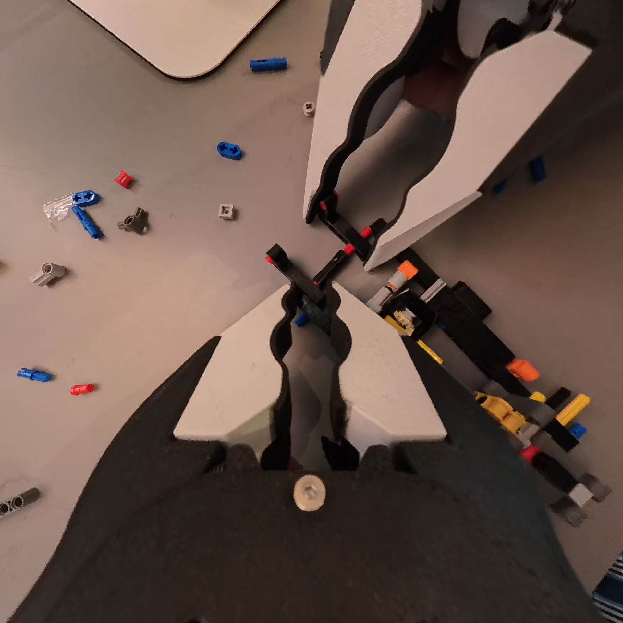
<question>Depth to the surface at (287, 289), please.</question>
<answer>0.121 m.</answer>
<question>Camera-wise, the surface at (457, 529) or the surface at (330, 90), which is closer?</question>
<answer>The surface at (457, 529).</answer>
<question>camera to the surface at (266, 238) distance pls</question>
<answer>0.160 m.</answer>
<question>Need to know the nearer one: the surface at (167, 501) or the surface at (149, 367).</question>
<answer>The surface at (167, 501).</answer>
